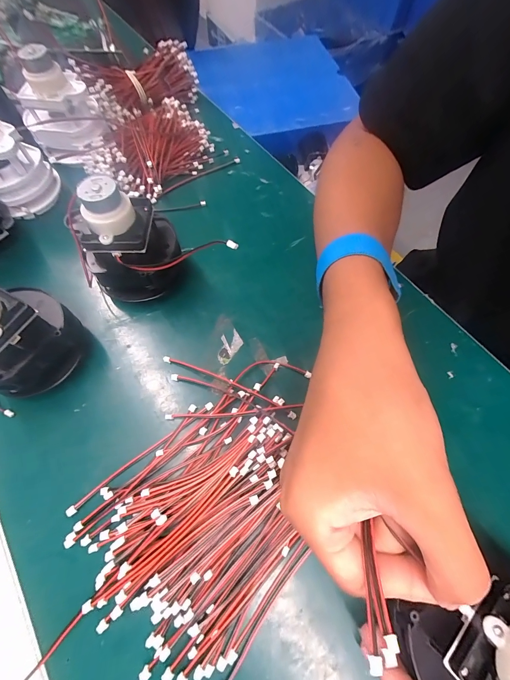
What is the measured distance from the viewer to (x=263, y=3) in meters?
1.401

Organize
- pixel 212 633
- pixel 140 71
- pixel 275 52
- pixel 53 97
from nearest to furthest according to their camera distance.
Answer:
pixel 212 633, pixel 53 97, pixel 140 71, pixel 275 52

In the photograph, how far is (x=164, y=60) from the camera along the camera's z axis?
32.1 centimetres

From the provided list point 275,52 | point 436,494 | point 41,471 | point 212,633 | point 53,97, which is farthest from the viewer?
point 275,52

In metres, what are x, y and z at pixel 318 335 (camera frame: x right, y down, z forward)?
(0.051, -0.004, 0.237)

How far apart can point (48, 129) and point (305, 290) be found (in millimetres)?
284

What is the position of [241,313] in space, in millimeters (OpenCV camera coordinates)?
(-11, -22, 242)

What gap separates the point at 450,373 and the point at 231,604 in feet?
0.694

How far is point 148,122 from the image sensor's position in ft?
1.001

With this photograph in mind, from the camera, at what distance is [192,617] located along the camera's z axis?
15.9cm

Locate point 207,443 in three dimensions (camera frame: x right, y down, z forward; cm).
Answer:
(-3.2, 7.0, 19.8)

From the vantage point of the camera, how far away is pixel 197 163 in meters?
0.303

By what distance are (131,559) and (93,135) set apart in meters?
0.355

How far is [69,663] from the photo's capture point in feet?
0.505

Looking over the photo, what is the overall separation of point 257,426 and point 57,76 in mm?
338

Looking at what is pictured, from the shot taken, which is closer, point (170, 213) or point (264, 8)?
point (170, 213)

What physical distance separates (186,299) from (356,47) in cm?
185.3

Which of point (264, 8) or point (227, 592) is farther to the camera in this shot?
point (264, 8)

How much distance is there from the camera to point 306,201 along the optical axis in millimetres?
298

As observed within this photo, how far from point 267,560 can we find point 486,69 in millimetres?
327

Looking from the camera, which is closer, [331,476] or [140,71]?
[331,476]

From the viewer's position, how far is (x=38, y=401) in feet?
0.686

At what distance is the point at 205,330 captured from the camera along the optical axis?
0.237 m
